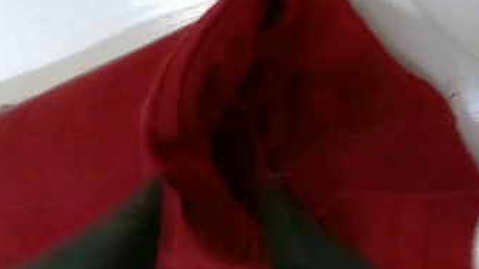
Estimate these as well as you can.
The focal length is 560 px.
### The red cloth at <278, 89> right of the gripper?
yes

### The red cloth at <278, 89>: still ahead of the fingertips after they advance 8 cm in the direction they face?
no

